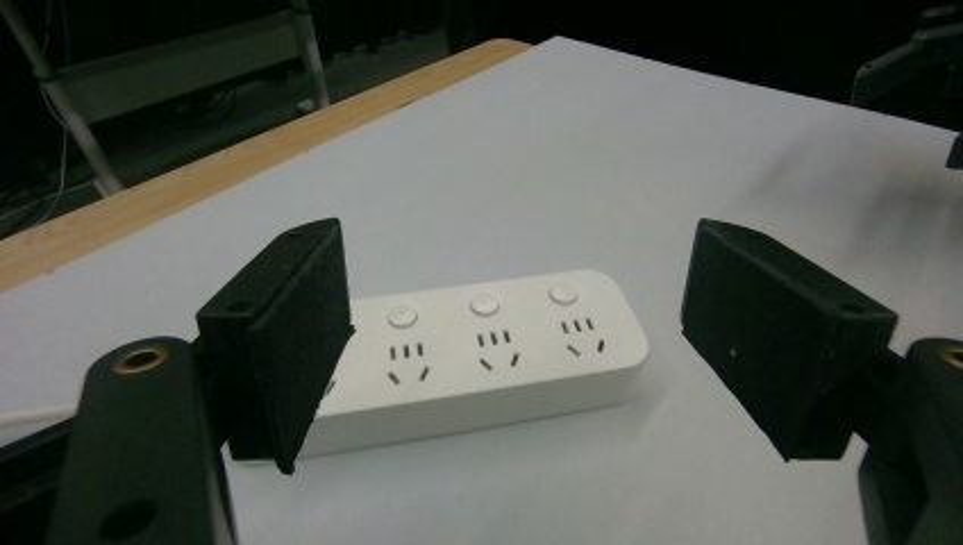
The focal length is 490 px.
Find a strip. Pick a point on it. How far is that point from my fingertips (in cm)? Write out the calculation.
Where the fingertips would meet: at (525, 281), depth ≈ 11.2 cm
Strip: at (478, 355), depth ≈ 23.4 cm
Forward = object depth - fingertip depth = 23.4 - 11.2 = 12.2 cm
Right of the fingertips ≈ -1.2 cm
Down from the fingertips ≈ 3.7 cm
Straight-line distance = sqrt(forward^2 + right^2 + down^2) = sqrt(12.2^2 + (-1.2)^2 + 3.7^2) = 12.8 cm
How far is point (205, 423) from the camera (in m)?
0.06
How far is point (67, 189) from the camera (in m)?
1.56
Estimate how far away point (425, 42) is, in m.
2.81
